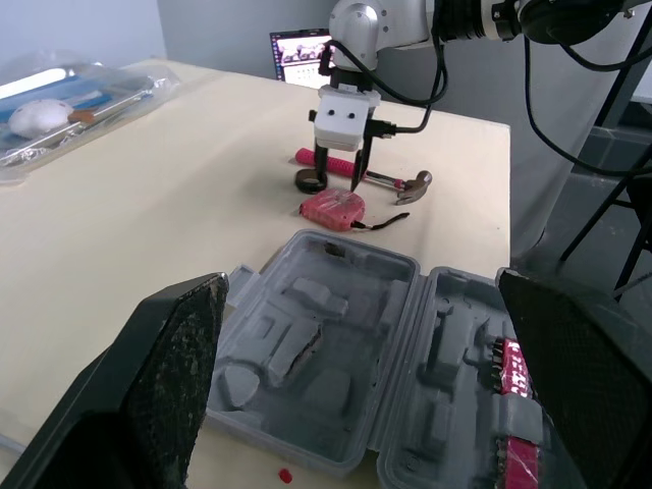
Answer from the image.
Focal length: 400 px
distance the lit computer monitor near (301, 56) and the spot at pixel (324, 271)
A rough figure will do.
~35 inches
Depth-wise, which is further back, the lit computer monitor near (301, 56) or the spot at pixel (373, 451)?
the lit computer monitor near (301, 56)
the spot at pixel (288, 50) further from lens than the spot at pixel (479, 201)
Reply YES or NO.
YES
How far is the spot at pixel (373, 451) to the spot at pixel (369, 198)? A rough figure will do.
~12 inches
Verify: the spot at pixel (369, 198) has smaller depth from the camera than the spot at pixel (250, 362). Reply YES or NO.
NO
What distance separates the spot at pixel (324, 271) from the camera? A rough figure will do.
~14 inches
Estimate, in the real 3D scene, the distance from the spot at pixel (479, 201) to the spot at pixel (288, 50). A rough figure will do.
~31 inches
